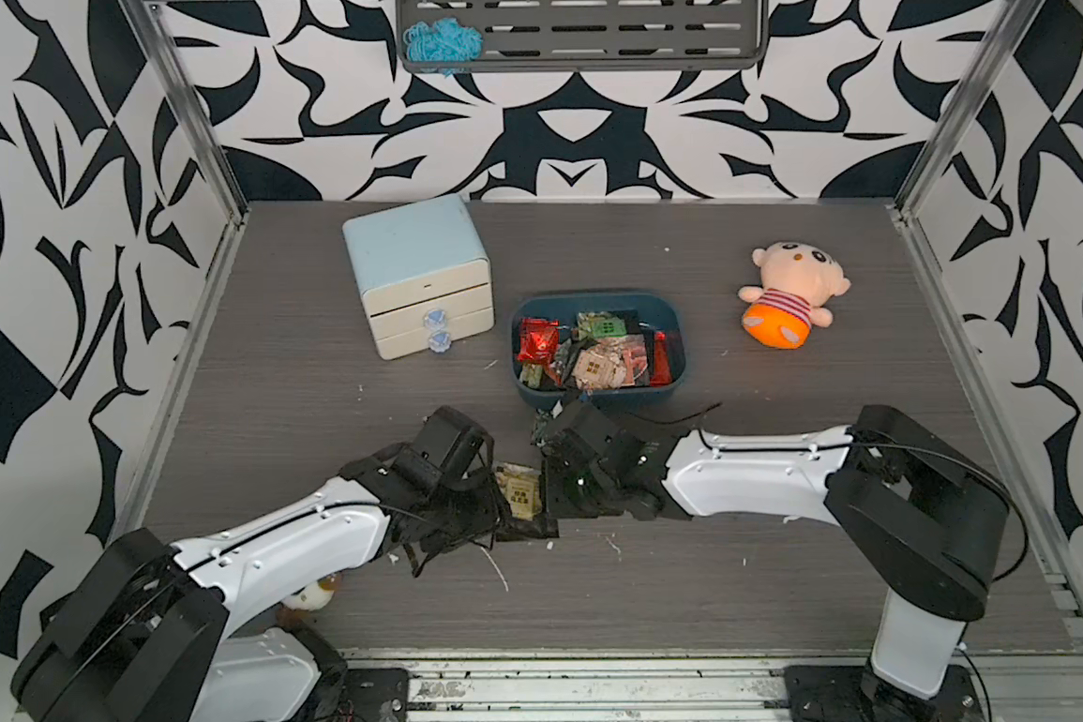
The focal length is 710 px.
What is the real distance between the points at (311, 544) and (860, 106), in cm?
101.2
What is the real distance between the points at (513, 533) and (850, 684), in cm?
39.8
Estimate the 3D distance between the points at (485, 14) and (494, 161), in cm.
29.5
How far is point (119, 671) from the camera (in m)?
0.42
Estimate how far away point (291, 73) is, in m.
1.06
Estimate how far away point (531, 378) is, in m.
0.99
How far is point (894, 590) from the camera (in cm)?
50.1
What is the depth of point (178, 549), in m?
0.47
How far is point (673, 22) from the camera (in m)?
0.95
